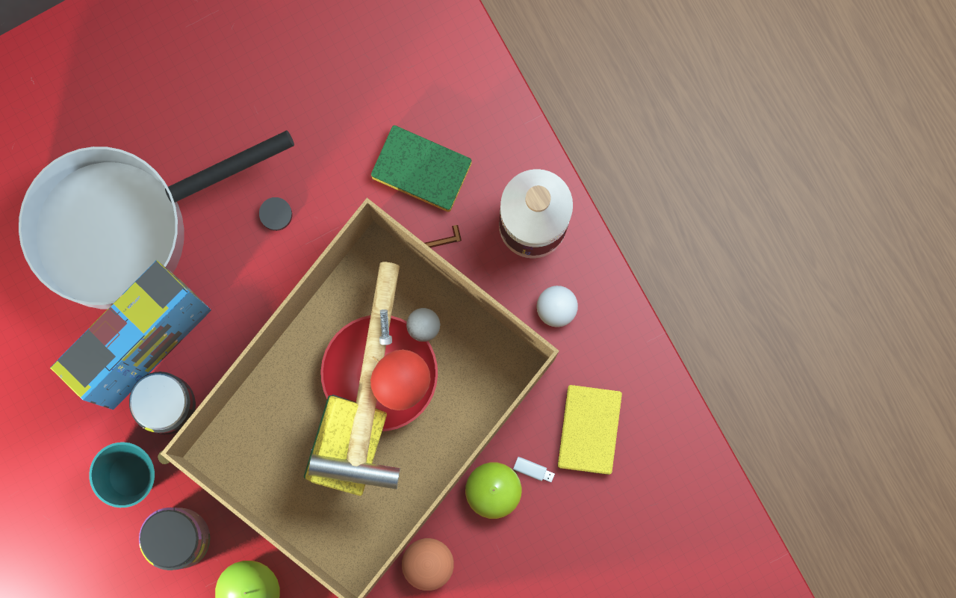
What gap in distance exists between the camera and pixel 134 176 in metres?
3.818

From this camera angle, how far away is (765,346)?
4.557 m

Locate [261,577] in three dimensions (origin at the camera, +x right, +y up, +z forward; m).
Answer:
(-0.273, -0.351, 3.717)

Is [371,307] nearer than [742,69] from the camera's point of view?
Yes

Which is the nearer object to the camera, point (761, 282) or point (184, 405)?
point (184, 405)

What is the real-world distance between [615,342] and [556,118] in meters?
0.848

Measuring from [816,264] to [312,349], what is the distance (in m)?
1.069

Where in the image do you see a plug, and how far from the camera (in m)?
[532,469], 3.785 m

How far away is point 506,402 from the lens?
379.8 cm

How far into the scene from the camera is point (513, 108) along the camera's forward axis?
3.830 m

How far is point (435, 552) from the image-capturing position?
372.6cm

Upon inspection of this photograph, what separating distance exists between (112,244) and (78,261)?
0.049 metres

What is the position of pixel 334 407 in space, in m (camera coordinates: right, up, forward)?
(-0.177, -0.133, 3.638)

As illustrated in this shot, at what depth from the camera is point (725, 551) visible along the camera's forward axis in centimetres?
378.7

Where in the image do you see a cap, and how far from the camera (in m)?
(275, 214), 3.802 m

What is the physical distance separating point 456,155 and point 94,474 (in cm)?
61.4

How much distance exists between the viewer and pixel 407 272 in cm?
381.1

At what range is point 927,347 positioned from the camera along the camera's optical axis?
14.953 ft
